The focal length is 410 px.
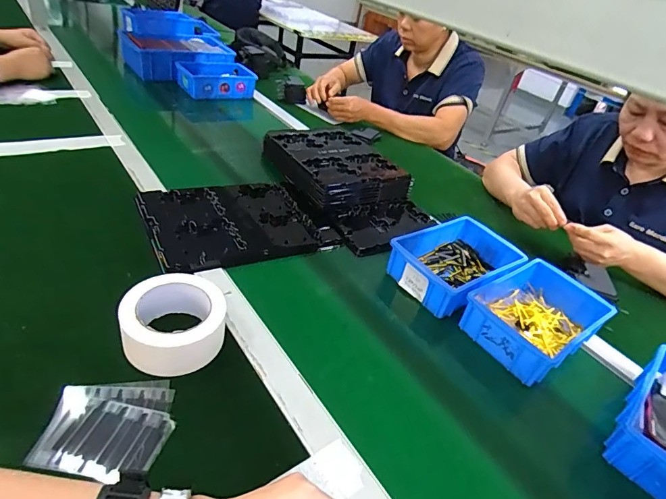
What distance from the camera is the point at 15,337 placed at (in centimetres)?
45.0

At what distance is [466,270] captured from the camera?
2.271 ft

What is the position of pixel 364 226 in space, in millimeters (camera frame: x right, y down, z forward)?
(61, -44, 807)

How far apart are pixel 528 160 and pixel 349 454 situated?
0.859 meters

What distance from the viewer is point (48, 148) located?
0.731m

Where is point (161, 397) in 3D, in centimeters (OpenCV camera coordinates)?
(-17.7, 15.3, 42.7)

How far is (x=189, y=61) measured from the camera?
3.415 feet

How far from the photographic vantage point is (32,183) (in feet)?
2.186

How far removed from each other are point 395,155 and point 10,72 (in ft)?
2.800

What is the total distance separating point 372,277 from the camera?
26.36 inches

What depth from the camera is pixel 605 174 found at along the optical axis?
88.8 centimetres

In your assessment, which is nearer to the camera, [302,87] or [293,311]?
[293,311]

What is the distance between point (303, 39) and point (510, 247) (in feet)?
5.083

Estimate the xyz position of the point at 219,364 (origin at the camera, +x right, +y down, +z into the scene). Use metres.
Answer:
(-0.159, 0.161, 0.578)

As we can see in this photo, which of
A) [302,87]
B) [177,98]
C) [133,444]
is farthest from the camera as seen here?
[302,87]

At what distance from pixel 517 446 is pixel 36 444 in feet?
1.711

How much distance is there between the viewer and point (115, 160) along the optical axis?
732mm

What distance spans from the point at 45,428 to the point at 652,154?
100.8cm

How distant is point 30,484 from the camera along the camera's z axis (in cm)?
30.3

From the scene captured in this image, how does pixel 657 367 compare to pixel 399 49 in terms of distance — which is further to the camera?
pixel 399 49

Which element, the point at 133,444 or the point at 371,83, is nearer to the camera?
the point at 133,444

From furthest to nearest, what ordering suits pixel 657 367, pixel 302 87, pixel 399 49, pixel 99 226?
pixel 399 49, pixel 302 87, pixel 99 226, pixel 657 367

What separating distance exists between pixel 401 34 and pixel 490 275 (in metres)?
0.856
